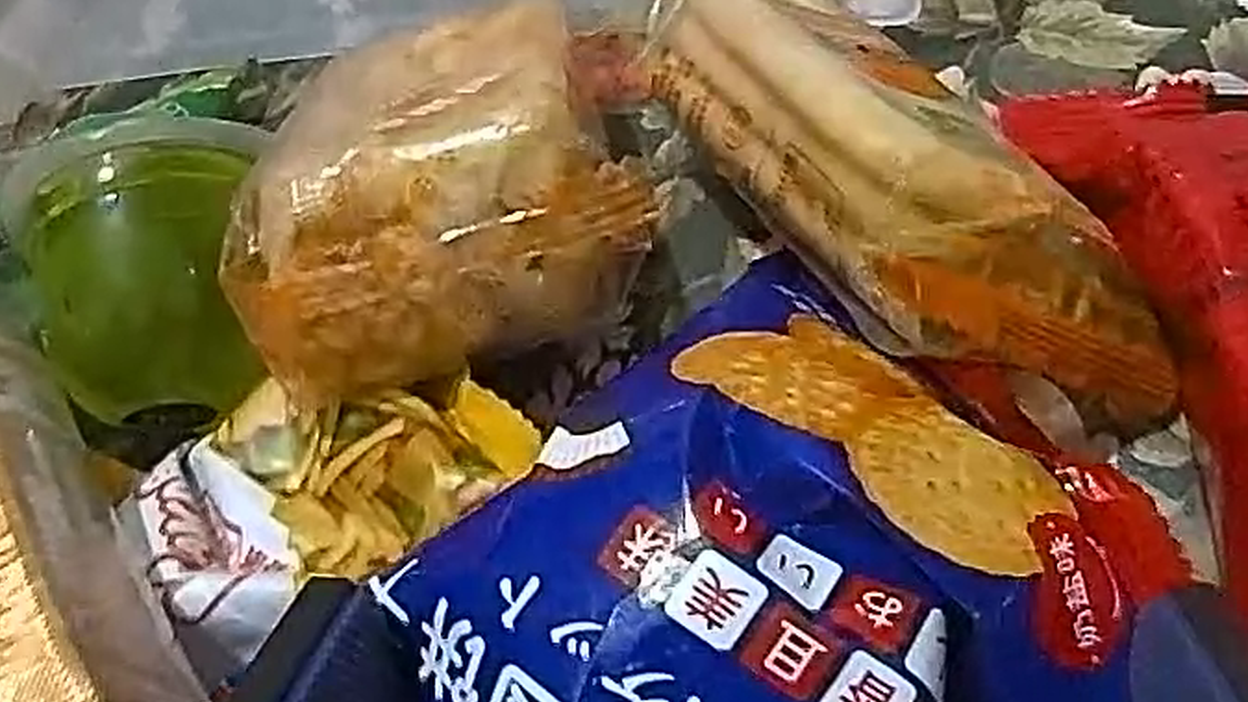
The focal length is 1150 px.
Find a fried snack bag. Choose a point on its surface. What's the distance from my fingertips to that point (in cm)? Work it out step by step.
Where the fingertips would meet: pixel (760, 630), depth: about 12.9 cm
Fried snack bag: pixel (828, 125), depth: about 13.7 cm
Forward = object depth - fingertip depth = 13.7 - 12.9 = 0.8 cm
Right of the fingertips: about 0.8 cm
Down from the fingertips: about -5.9 cm
Straight-line distance = sqrt(forward^2 + right^2 + down^2) = sqrt(0.8^2 + 0.8^2 + (-5.9)^2) = 6.0 cm
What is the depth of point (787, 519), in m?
0.111
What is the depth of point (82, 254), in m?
0.162
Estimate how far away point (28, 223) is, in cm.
16.7
